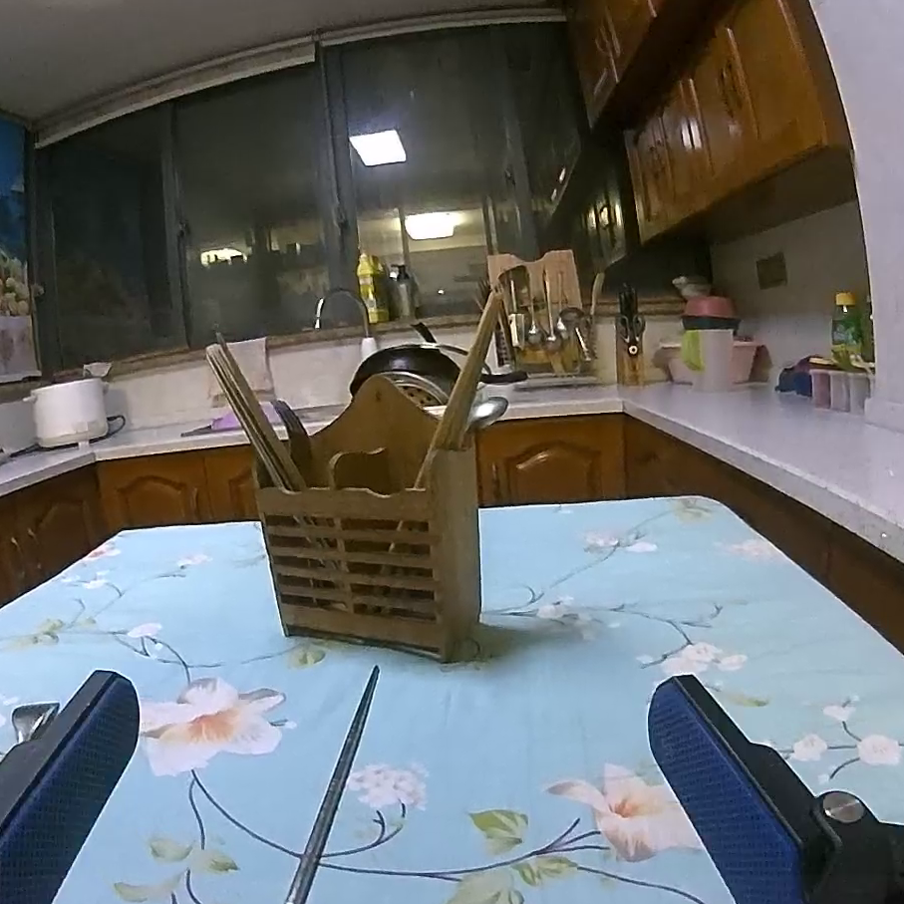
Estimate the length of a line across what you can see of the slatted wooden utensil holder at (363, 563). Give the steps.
Physical size ≈ 18.8 cm
Edge pixels: (362, 386), (374, 641)
Size in pixels = √((374 − 362)² + (641 − 386)²) = 255 px
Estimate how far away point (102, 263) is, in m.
2.191
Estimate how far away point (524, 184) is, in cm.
191.3
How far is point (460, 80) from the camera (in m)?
1.854
